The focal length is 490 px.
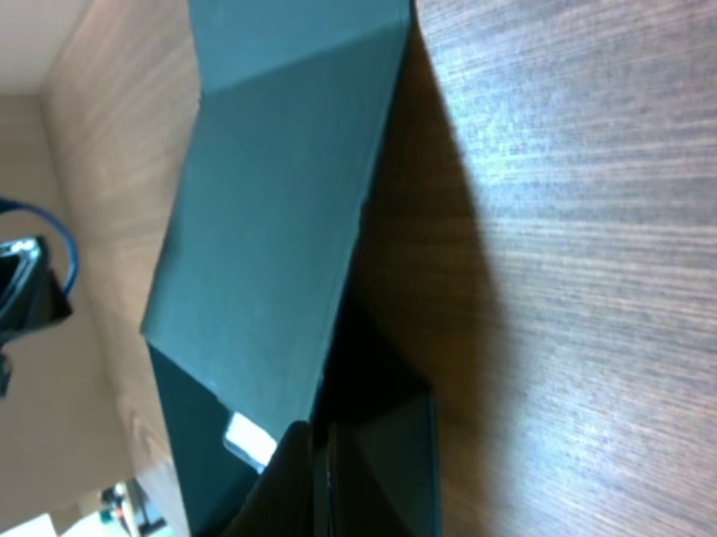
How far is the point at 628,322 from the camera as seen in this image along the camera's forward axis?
16.5 cm

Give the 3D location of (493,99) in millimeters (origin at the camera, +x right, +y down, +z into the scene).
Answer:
(49, -61, 179)

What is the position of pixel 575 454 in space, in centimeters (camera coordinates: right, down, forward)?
(8.3, 7.1, 19.1)

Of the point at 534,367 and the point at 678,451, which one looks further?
the point at 534,367

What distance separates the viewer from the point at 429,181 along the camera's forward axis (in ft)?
0.69

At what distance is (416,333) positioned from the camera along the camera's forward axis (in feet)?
0.79

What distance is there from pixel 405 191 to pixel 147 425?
2.316 ft

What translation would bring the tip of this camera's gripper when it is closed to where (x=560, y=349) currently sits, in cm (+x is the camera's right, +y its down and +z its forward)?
(8.2, -0.4, 9.0)

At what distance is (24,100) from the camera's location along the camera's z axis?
2.587ft

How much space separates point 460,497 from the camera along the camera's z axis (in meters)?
0.24

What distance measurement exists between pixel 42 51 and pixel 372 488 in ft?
2.52

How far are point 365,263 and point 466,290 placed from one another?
0.06 metres

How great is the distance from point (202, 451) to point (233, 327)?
0.17m

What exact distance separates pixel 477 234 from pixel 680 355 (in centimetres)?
7.9

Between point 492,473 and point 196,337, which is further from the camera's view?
point 196,337

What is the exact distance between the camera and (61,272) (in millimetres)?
853

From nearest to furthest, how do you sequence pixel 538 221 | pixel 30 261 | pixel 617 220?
1. pixel 617 220
2. pixel 538 221
3. pixel 30 261

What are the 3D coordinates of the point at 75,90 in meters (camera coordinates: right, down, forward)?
(-0.370, -0.234, 0.603)

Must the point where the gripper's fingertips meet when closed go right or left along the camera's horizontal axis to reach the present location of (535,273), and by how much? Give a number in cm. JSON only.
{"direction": "right", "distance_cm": 7.2}

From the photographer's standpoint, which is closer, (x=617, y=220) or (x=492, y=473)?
(x=617, y=220)

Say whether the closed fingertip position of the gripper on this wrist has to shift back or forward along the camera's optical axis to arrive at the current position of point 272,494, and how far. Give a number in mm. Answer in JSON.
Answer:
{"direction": "back", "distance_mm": 30}

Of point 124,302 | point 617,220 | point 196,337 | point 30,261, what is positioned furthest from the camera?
point 124,302

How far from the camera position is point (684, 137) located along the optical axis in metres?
0.14

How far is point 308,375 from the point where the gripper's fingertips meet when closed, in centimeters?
10.1

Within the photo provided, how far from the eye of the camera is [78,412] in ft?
2.87

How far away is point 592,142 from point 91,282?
860 mm

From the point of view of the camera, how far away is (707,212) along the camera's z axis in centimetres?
14.1
